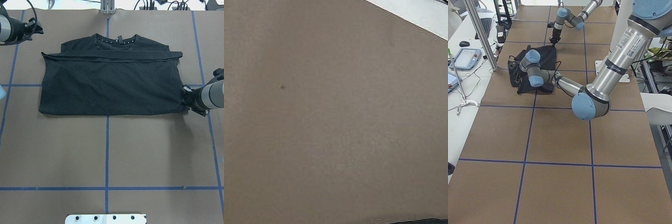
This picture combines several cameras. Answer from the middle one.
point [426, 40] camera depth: 428 millimetres
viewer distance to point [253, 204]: 305 millimetres
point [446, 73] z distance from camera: 423 millimetres
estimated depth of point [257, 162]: 316 millimetres
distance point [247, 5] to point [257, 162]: 124 millimetres
